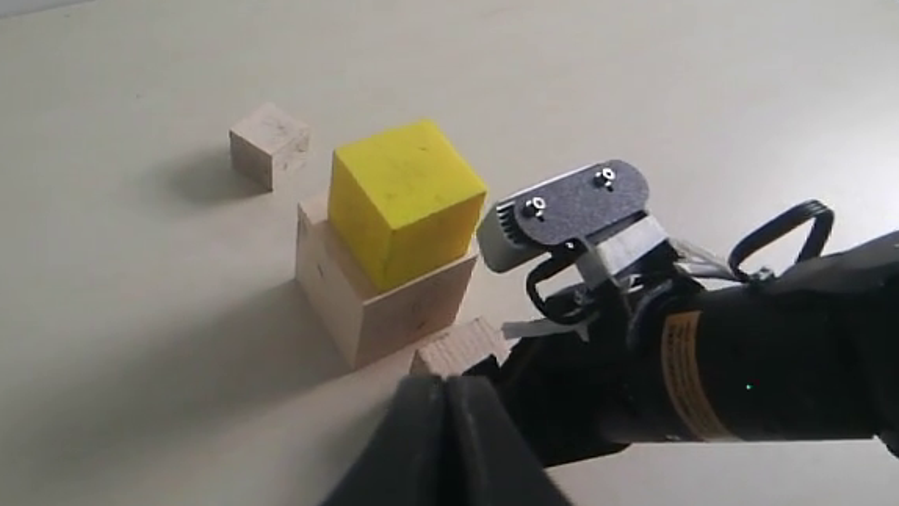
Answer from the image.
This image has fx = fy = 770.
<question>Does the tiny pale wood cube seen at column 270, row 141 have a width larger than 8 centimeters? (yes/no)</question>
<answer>No.</answer>
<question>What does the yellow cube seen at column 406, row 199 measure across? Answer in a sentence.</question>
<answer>A gripper closing on the yellow cube seen at column 406, row 199 needs an opening of about 8.4 centimeters.</answer>
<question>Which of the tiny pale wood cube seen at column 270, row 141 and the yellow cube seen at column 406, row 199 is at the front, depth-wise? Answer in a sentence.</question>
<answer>Measured from the camera, the closer of the tiny pale wood cube seen at column 270, row 141 and the yellow cube seen at column 406, row 199 is the yellow cube.</answer>
